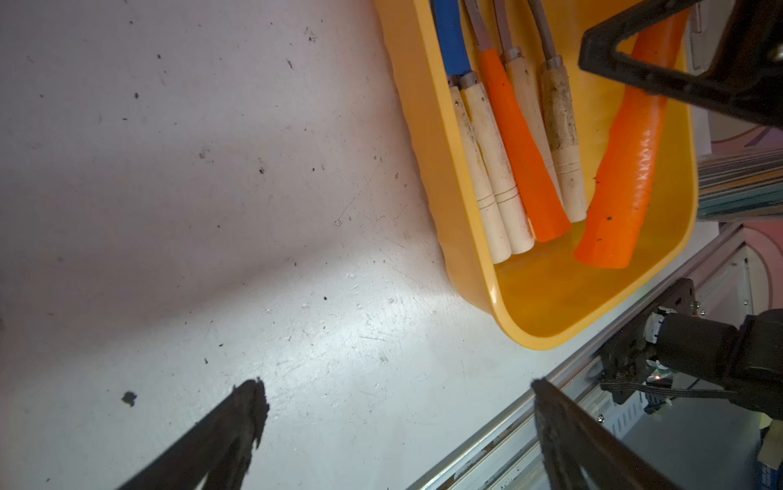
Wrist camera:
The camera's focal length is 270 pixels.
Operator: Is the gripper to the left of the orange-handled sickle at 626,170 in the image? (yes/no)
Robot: yes
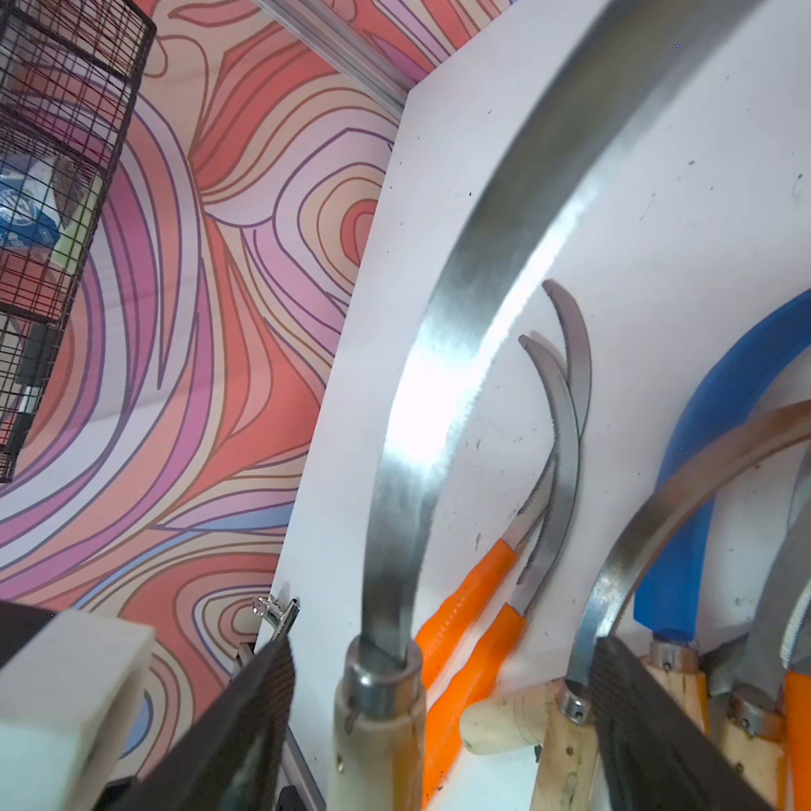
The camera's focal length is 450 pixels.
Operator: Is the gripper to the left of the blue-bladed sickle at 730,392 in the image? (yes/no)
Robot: yes
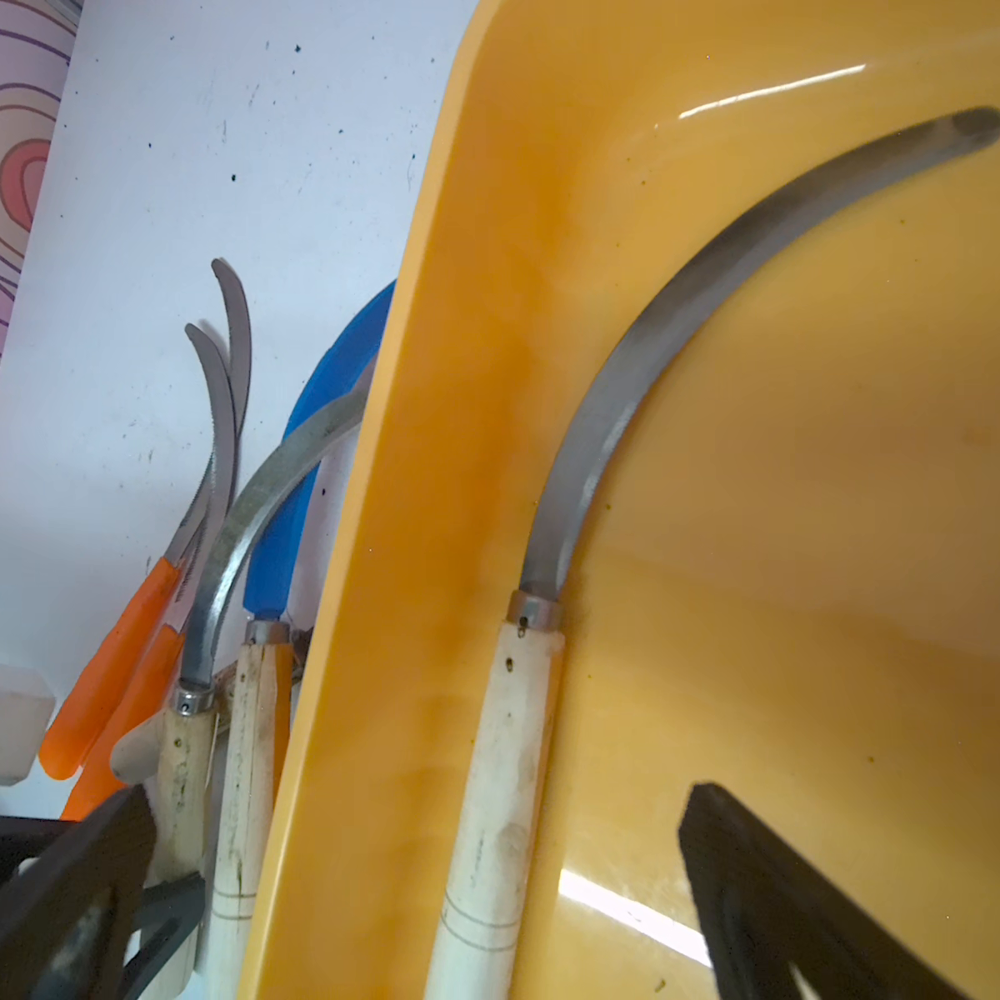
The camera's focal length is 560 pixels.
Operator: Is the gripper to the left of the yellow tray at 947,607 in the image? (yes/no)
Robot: yes
